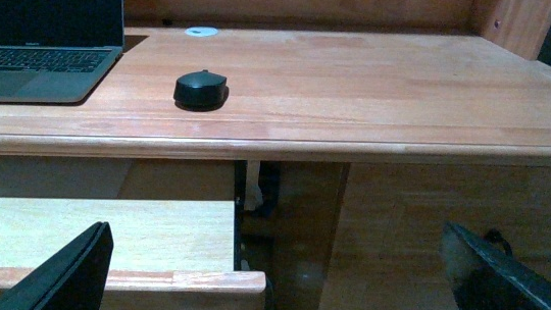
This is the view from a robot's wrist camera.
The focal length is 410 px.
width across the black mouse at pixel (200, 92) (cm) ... 6
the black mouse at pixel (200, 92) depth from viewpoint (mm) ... 465
